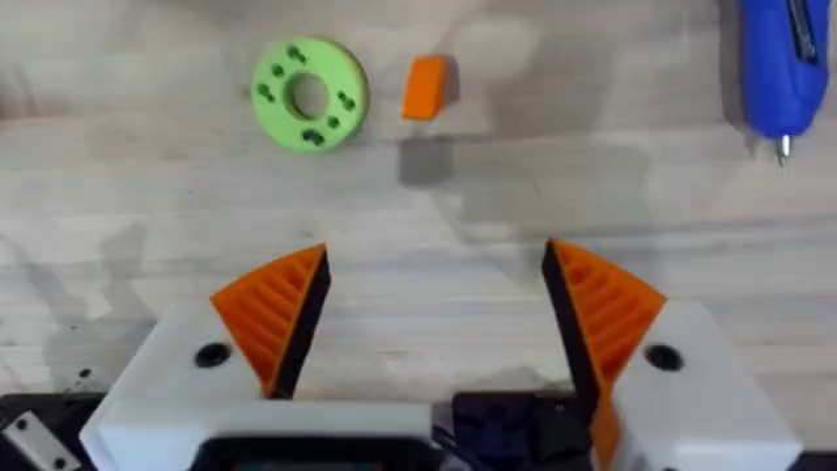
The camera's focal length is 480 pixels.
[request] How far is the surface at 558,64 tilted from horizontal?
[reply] Approximately 0°.
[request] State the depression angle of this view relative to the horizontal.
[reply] Approximately 70°.
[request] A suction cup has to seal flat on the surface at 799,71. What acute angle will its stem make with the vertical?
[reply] Approximately 6°.
